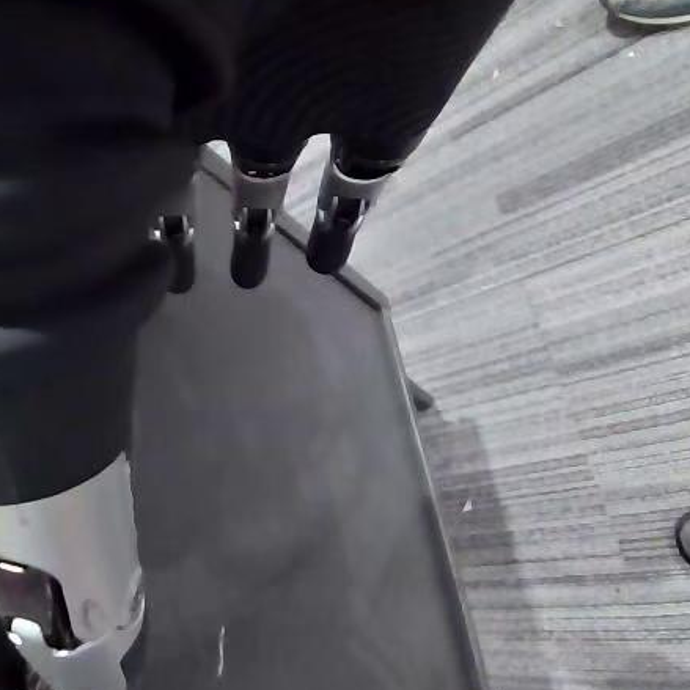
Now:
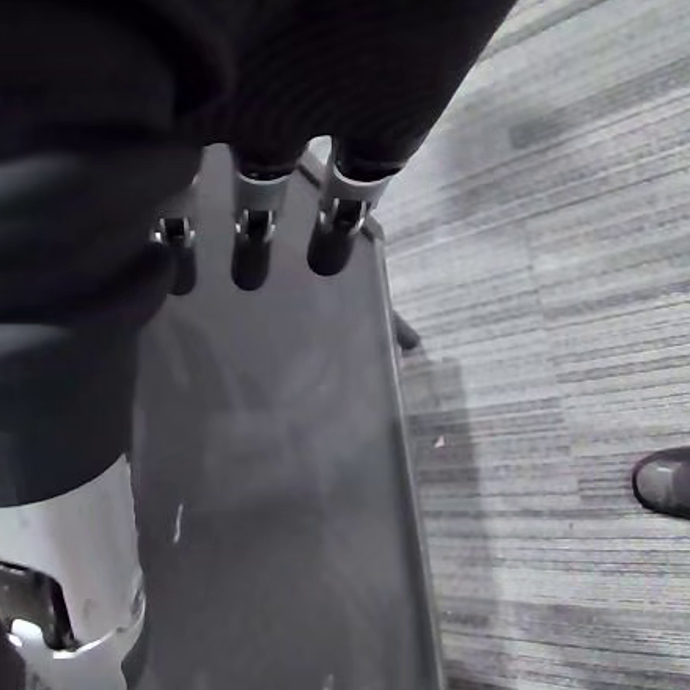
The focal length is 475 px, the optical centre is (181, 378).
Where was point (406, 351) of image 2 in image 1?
[421, 412]
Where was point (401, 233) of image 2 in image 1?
[402, 297]
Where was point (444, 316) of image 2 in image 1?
[455, 376]
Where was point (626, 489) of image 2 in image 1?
[670, 548]
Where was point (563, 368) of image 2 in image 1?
[585, 424]
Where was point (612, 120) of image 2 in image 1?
[596, 182]
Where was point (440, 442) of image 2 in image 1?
[468, 506]
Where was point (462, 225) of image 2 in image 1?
[462, 287]
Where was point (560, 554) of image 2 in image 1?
[610, 622]
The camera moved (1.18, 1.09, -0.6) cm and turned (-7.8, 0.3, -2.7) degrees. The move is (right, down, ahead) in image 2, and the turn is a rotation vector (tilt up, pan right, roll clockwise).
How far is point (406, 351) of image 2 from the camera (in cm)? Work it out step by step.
In image 1: (421, 412)
Lens distortion: small
With the camera's turn undone = (421, 412) rotated by (7.8, -0.3, 2.7) degrees = (417, 358)
Disparity in x = 417 − 406 = 11 px
Pixels from centre = 417 − 181 = 236 px
Depth = (focal length × move right − pixels from centre × move ahead) / disparity = (475 × 1.18 − 236 × (-0.6)) / 11 = (560.5 − (-141.6)) / 11 = 702.1 / 11 = 63.8 cm
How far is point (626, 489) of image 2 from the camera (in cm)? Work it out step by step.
In image 1: (670, 548)
Lens distortion: too large to triangulate
Depth by eye ≈ 48.7 cm
